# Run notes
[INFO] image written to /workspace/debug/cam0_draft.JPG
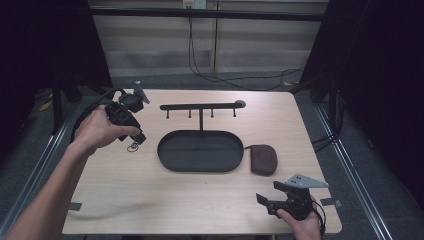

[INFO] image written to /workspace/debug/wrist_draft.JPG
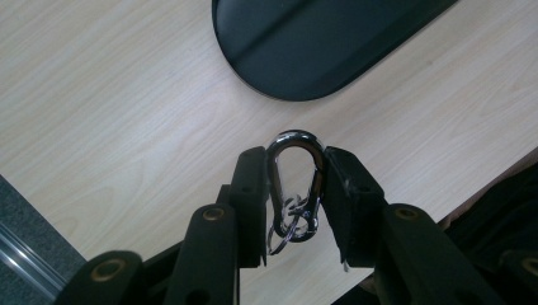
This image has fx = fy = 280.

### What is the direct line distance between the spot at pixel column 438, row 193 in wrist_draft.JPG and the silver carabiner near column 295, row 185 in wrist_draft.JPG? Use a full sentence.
Going straight from the spot at pixel column 438, row 193 in wrist_draft.JPG to the silver carabiner near column 295, row 185 in wrist_draft.JPG covers 16.0 centimetres.

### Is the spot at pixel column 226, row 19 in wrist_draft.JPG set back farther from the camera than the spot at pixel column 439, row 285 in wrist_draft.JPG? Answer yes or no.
yes

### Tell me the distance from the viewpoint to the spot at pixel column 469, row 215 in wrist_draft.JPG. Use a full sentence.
The distance from the camera to the spot at pixel column 469, row 215 in wrist_draft.JPG is 36.3 centimetres.

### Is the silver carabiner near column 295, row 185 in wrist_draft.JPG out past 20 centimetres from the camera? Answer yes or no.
yes

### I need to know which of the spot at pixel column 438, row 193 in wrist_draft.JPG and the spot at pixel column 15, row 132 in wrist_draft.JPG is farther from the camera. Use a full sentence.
As for the spot at pixel column 438, row 193 in wrist_draft.JPG and the spot at pixel column 15, row 132 in wrist_draft.JPG, the farther away is the spot at pixel column 438, row 193 in wrist_draft.JPG.

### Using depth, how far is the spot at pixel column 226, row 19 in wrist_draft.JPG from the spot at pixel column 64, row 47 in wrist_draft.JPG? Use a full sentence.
The distance from the spot at pixel column 226, row 19 in wrist_draft.JPG to the spot at pixel column 64, row 47 in wrist_draft.JPG is 15.2 centimetres.

